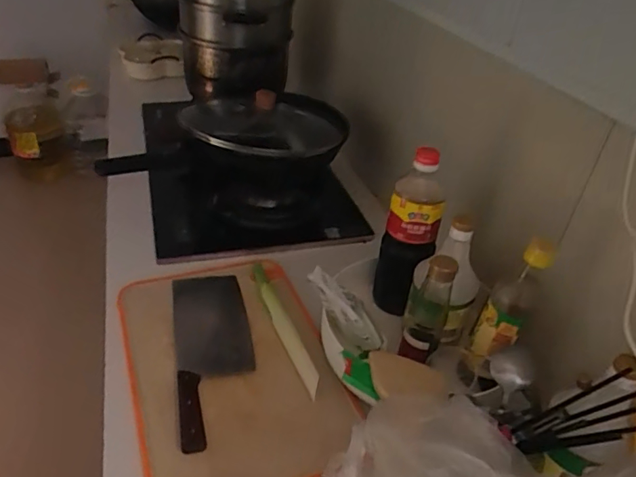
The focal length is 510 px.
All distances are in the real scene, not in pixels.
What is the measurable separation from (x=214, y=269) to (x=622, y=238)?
0.609 meters

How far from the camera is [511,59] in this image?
89.1 cm

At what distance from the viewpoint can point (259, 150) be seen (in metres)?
0.860

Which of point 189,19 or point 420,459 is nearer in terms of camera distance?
point 420,459

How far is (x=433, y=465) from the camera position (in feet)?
1.263

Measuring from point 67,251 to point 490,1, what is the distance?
6.377 feet

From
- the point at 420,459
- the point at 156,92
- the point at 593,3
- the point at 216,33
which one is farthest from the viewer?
the point at 156,92

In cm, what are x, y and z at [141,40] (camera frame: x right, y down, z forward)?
(-52.1, -58.3, 146.5)

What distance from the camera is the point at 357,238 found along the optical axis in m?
1.000

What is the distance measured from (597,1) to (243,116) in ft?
1.983

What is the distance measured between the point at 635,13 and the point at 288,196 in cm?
63.0

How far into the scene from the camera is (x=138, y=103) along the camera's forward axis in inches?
55.25

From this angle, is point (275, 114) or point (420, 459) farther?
point (275, 114)

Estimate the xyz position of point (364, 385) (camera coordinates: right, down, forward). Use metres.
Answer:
(0.054, 0.173, 0.604)

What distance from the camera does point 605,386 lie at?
1.755ft

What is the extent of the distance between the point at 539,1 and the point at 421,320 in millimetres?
467

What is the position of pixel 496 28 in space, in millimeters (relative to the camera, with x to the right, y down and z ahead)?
(286, -339, 842)

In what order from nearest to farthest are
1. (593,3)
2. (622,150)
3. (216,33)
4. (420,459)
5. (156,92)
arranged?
(420,459) → (622,150) → (593,3) → (216,33) → (156,92)

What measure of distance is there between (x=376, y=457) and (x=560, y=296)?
0.409 meters

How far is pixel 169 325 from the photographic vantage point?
2.547ft

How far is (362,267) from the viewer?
33.21 inches

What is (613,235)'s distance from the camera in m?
0.601
